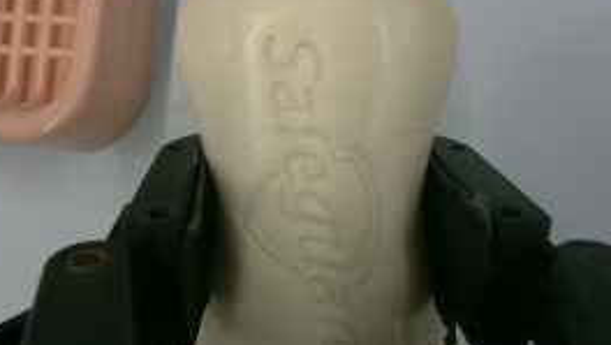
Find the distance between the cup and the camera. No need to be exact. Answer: not found
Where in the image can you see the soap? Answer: (318, 147)
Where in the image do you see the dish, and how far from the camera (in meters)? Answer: (128, 33), 0.14 m
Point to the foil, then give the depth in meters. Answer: not in the image
